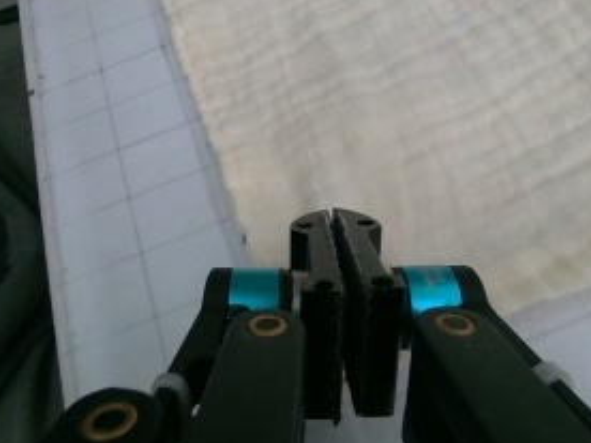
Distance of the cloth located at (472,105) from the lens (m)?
About 0.136 m
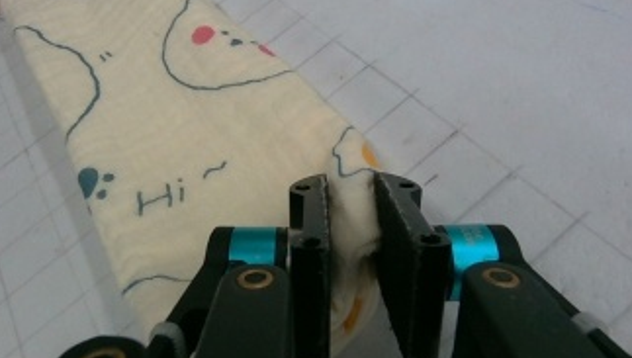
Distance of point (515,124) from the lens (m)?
About 0.120 m
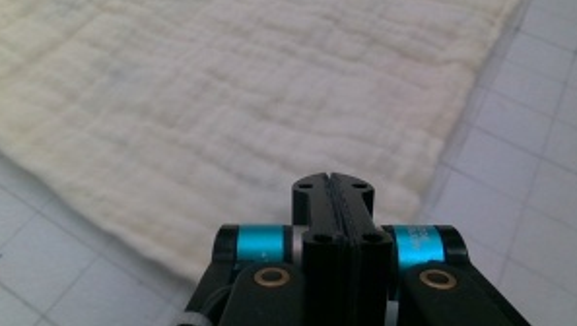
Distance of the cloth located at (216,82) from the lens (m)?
About 0.150 m
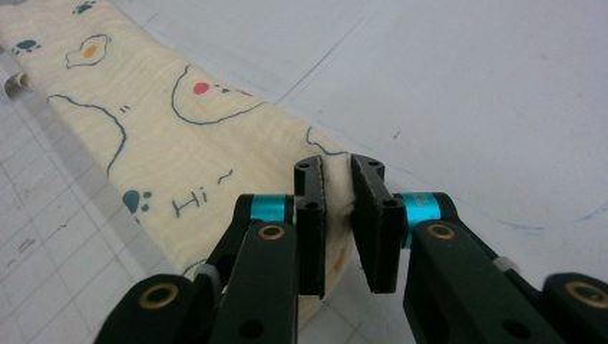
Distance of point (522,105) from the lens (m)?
About 0.129 m
